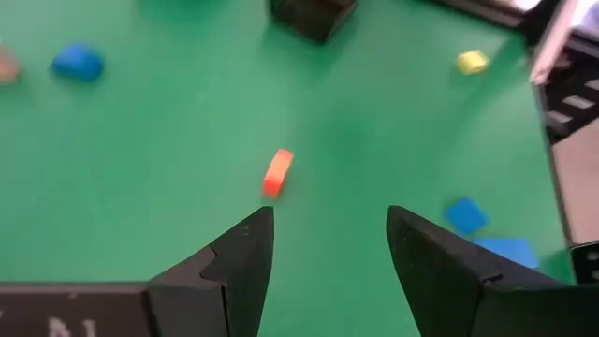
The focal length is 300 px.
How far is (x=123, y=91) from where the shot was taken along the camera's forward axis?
1.032 ft

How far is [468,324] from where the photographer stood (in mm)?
62

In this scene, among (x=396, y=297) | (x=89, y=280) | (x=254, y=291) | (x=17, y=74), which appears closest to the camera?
(x=254, y=291)

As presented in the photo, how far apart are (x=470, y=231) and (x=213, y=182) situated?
25.8 centimetres

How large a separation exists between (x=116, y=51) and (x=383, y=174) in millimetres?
327

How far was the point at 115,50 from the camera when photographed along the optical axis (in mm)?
340

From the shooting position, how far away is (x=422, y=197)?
320 mm

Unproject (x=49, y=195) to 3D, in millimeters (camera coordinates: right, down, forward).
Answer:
(-210, 20, 249)

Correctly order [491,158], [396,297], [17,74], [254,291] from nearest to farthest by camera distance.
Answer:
[254,291] < [396,297] < [17,74] < [491,158]

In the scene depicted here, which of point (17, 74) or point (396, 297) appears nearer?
point (396, 297)

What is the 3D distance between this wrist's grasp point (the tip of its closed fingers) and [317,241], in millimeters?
170

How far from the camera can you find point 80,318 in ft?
0.117

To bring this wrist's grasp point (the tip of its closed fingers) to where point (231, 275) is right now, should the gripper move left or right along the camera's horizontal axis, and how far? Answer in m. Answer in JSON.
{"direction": "left", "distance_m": 0.025}

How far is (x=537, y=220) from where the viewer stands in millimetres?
333

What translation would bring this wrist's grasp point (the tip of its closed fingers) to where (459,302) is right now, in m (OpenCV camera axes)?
(0.024, 0.009, -0.045)

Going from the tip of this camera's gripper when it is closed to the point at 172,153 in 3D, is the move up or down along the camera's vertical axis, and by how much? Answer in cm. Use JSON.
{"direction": "up", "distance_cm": 3.5}

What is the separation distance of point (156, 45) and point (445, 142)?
14.37 inches

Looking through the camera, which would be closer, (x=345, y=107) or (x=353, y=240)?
(x=353, y=240)

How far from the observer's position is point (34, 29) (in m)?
0.332

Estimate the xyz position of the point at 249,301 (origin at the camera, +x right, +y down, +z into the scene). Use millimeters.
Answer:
(-13, 32, 75)

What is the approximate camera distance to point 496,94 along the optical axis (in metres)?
0.434

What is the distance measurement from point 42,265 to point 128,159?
0.103 metres

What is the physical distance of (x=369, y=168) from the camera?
0.325 m

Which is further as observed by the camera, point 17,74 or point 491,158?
point 491,158

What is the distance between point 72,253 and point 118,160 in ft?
0.282

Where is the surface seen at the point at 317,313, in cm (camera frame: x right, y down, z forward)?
(1.3, 11.5, 24.4)

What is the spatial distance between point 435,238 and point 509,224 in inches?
12.30
